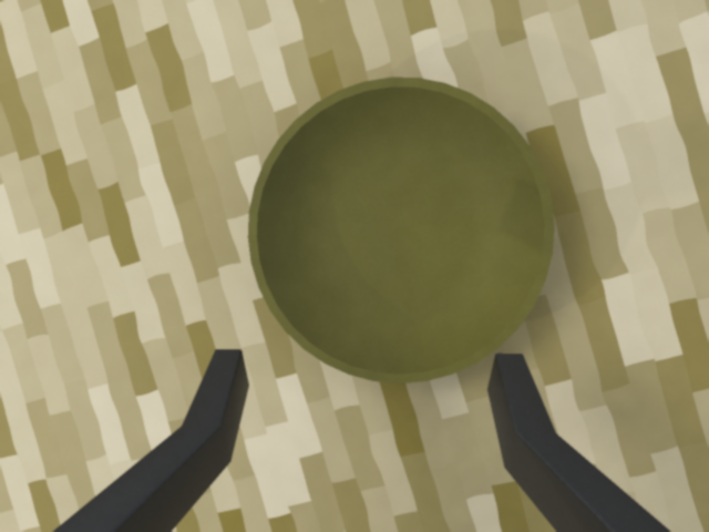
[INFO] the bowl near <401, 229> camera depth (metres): 0.176
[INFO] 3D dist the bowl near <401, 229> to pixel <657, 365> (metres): 0.097
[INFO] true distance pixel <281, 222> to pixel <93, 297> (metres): 0.082
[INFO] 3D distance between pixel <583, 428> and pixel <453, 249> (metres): 0.076
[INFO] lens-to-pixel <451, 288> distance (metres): 0.174
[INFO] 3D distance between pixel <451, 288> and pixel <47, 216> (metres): 0.155
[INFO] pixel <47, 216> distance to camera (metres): 0.196
